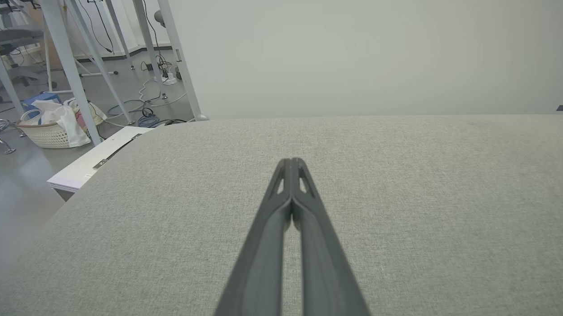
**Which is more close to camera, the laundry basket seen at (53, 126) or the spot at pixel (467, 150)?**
Between the laundry basket seen at (53, 126) and the spot at pixel (467, 150), the one more in the foreground is the spot at pixel (467, 150).

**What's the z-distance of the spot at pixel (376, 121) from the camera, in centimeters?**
The camera's distance to the spot at pixel (376, 121) comes out to 43.0 centimeters.

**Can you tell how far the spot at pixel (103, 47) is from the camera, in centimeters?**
From the look of it, the spot at pixel (103, 47) is 250.1 centimeters from the camera.

